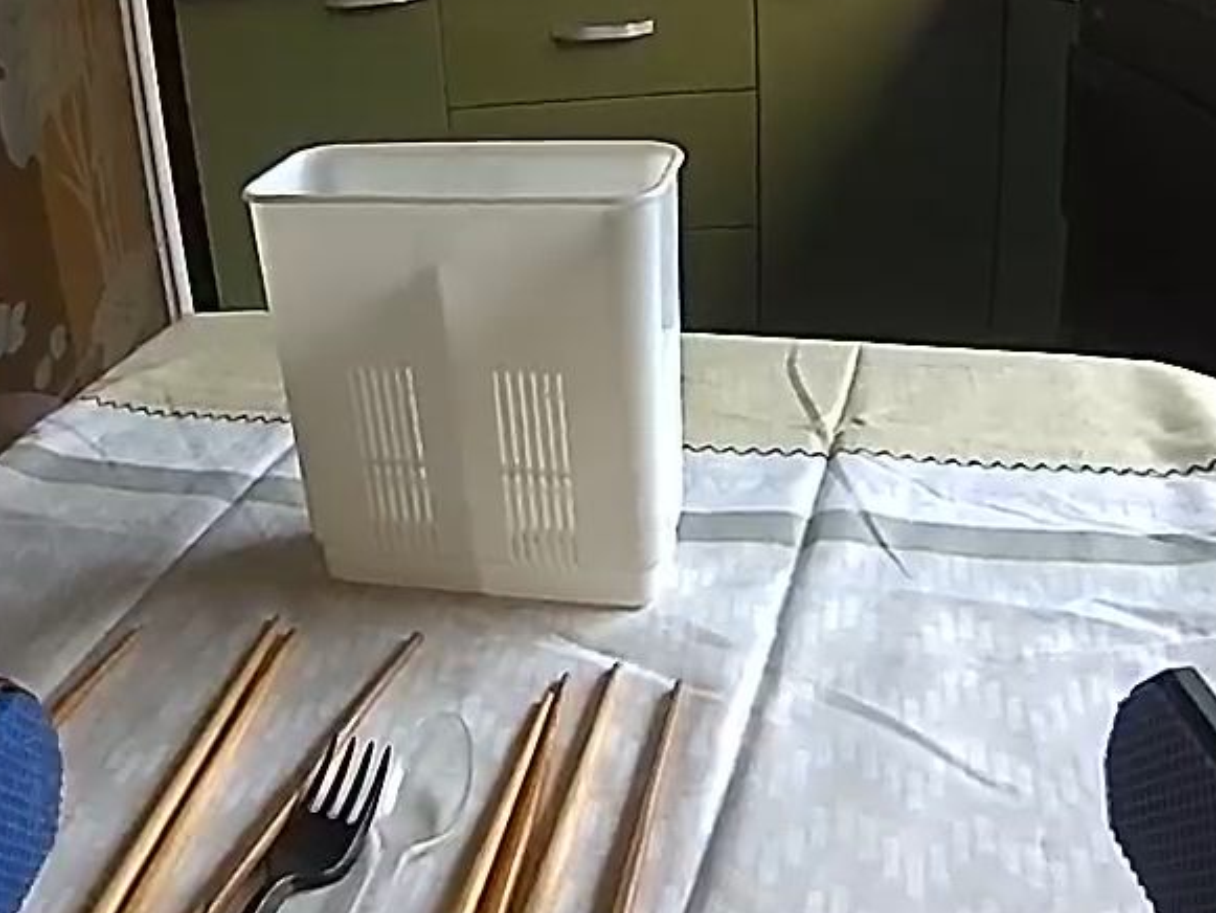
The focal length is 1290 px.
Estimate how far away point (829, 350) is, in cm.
65.0
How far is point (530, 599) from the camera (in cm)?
47.2
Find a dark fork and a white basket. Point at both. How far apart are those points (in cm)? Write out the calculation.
Dark fork: pixel (317, 844), depth ≈ 35.7 cm
White basket: pixel (478, 306), depth ≈ 42.1 cm
Offset across the image ≈ 16.7 cm
Depth offset = 42.1 - 35.7 = 6.4 cm
Total distance = √(offset across the image² + depth offset²) = √(16.7² + 6.4²) = 17.9 cm
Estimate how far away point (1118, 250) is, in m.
1.562
